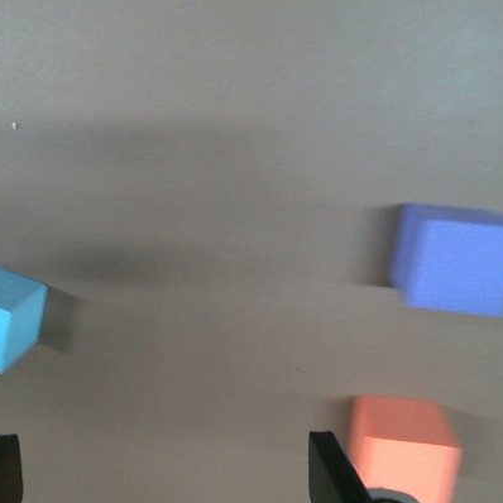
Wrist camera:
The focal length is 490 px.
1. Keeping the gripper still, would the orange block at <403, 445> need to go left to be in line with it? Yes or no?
yes
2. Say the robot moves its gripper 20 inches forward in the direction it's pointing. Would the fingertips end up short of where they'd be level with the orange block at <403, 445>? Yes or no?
no
